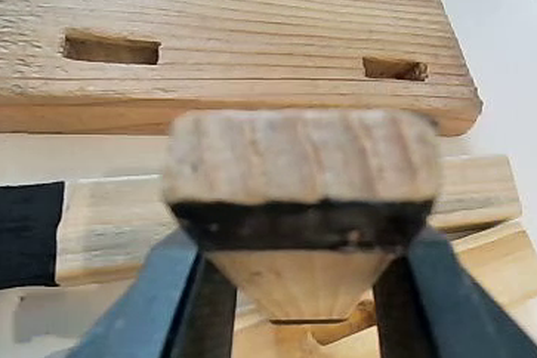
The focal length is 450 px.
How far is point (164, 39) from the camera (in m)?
0.161
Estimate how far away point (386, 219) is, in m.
0.060
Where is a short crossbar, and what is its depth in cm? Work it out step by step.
Position in the image: (299, 164)
Edge pixels: (175, 215), (429, 215)
Apparent size = 429 - 175 = 254 px
Real size ≈ 3.4 cm
Distance from the camera = focal length · real size / apparent size = 450 · 3.4 / 254 = 6.0 cm
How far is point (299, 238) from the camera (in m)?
0.063
